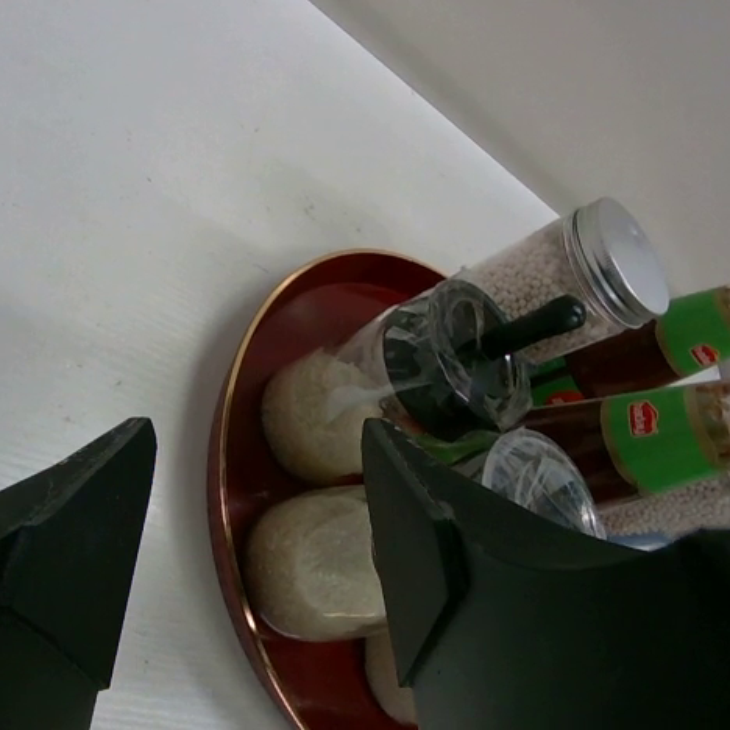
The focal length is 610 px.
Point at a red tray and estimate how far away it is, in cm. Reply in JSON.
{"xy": [315, 683], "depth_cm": 26.9}
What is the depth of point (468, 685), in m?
0.069
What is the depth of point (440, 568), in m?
0.077
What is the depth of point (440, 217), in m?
0.480
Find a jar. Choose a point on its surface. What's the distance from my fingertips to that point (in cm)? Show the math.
Where the fingertips would meet: at (256, 432), depth ≈ 14.9 cm
Jar: at (312, 582), depth ≈ 23.9 cm
Ahead = object depth - fingertip depth = 23.9 - 14.9 = 9.0 cm
Right of the fingertips ≈ 1.9 cm
Down from the fingertips ≈ 6.9 cm
Total distance = √(ahead² + right² + down²) = √(9.0² + 1.9² + 6.9²) = 11.5 cm
